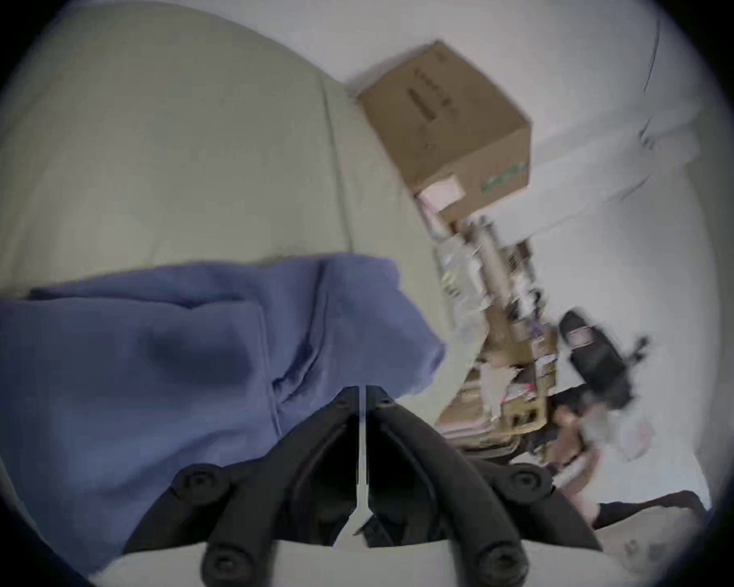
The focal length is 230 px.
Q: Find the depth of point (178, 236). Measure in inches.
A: 5.1 in.
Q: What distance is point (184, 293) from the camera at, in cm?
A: 11.9 cm.
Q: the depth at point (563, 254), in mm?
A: 2226 mm.
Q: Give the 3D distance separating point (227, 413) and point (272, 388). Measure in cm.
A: 4.2 cm.
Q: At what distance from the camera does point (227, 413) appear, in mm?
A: 113 mm.
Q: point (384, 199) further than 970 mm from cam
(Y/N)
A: N.
